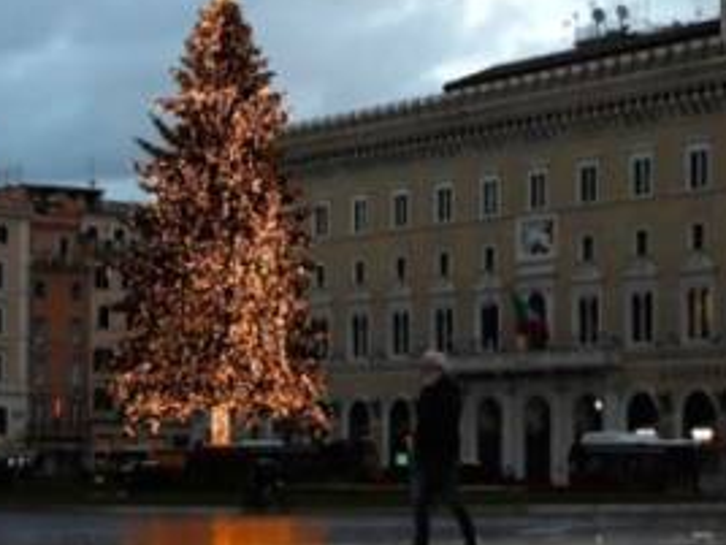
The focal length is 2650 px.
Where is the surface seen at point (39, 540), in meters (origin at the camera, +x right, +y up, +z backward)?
(-3.63, -3.01, -29.65)

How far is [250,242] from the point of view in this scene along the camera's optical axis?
2621 inches

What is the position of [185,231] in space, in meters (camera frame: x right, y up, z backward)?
(-4.46, 1.02, -66.63)

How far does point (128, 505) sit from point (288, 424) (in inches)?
741

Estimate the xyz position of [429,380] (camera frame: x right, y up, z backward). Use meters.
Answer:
(0.58, -0.95, -23.19)

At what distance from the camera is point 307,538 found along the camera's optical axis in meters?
29.4

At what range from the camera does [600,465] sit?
74403 millimetres

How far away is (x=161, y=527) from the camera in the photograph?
117ft

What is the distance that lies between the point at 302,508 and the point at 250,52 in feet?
75.1

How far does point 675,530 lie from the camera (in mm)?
34067

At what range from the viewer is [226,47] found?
67362mm

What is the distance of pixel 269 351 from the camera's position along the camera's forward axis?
217 feet

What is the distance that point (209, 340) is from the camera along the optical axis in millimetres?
66154

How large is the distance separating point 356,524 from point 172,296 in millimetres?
31207

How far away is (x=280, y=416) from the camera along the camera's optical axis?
221ft

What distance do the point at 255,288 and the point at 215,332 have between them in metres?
1.49

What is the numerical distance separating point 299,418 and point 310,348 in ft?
6.05
